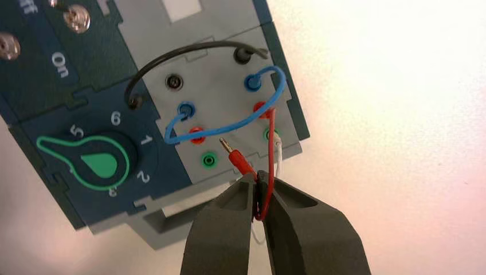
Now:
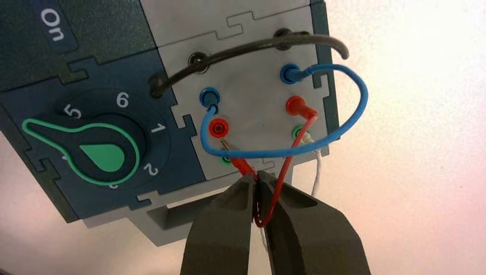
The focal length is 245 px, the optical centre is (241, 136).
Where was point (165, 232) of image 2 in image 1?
[162, 235]
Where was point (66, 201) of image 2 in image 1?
[74, 210]
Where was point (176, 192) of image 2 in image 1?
[167, 196]
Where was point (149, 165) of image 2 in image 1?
[141, 172]
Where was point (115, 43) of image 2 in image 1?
[107, 74]
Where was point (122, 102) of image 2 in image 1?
[115, 120]
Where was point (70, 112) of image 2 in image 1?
[75, 132]
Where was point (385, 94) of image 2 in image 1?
[363, 97]
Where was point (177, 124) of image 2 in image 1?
[162, 134]
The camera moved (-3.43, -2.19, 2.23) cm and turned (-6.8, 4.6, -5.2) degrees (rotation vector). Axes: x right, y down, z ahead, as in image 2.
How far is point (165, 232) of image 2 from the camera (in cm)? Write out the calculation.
In image 1: (162, 235)
Lens distortion: small
Without the rotation = (162, 235) rotated by (6.8, -4.6, 5.2) degrees = (136, 197)
Disparity in y = 197 - 232 = -35 px
Pixels from centre = 197 - 136 = 61 px
Depth = (focal length * move down - pixels from centre * move ahead) / disparity = (245 * (-2.19) - 61 * 2.23) / (-35) = (-536.55 - 136.03) / (-35) = -672.58 / (-35) = 19.2 cm
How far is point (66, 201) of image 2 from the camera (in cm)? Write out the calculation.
In image 1: (74, 210)
Lens distortion: small
Without the rotation = (74, 210) rotated by (6.8, -4.6, 5.2) degrees = (43, 166)
Disparity in y = 166 - 201 = -35 px
Pixels from centre = 166 - 136 = 30 px
Depth = (focal length * move down - pixels from centre * move ahead) / disparity = (245 * (-2.19) - 30 * 2.23) / (-35) = (-536.55 - 66.9) / (-35) = -603.45 / (-35) = 17.2 cm
